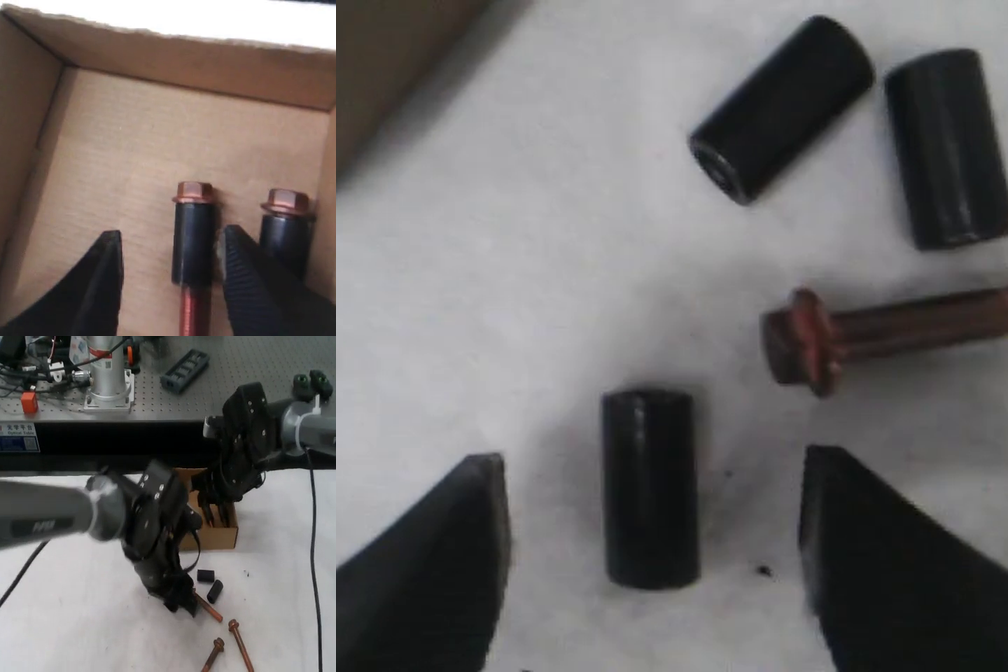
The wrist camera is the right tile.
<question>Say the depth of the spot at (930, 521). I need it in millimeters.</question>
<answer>92</answer>
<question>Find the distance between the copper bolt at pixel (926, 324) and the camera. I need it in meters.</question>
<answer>0.141</answer>
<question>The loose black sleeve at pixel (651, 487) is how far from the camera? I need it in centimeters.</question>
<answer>13.1</answer>
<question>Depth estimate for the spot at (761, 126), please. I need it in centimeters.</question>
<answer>13.8</answer>
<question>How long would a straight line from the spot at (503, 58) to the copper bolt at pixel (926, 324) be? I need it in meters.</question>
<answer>0.106</answer>
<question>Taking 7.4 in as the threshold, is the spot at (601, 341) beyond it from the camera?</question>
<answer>no</answer>
